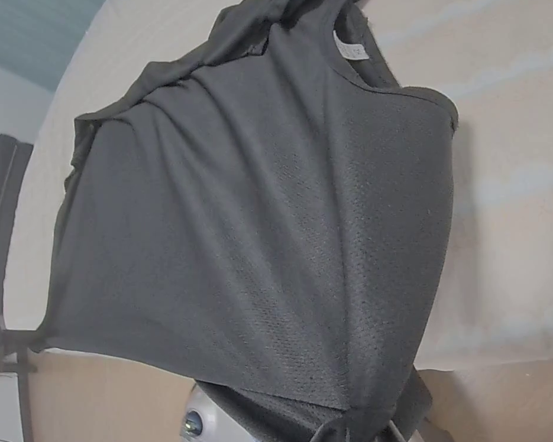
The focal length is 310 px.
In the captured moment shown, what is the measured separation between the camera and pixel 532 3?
148 mm

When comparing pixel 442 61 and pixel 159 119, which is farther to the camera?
pixel 159 119

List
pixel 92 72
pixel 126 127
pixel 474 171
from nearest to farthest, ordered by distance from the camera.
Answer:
pixel 474 171 → pixel 126 127 → pixel 92 72

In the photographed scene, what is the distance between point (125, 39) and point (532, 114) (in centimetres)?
78.6

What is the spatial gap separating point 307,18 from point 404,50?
0.314 feet

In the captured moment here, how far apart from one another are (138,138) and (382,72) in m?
0.279

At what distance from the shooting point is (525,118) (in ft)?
0.449

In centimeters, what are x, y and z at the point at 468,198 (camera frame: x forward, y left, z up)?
(14.7, -10.4, 1.5)

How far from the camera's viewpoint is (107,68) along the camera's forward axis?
639 millimetres

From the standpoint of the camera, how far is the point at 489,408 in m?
0.400

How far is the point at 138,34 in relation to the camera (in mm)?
587

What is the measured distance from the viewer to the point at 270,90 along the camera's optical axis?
23.7 cm

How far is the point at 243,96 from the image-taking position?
25.4 centimetres

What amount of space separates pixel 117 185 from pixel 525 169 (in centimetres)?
39.2

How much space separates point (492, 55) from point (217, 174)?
213mm

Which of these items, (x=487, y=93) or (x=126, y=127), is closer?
(x=487, y=93)

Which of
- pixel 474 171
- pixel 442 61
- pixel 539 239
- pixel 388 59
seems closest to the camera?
pixel 539 239

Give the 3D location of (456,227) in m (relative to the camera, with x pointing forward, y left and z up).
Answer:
(0.147, -0.097, -0.002)

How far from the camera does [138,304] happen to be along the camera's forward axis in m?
0.269

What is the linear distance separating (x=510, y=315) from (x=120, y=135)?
0.460 meters

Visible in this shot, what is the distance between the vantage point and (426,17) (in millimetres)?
198

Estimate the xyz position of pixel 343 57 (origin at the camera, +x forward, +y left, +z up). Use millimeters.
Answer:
(200, -42, 115)

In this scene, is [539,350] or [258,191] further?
[258,191]
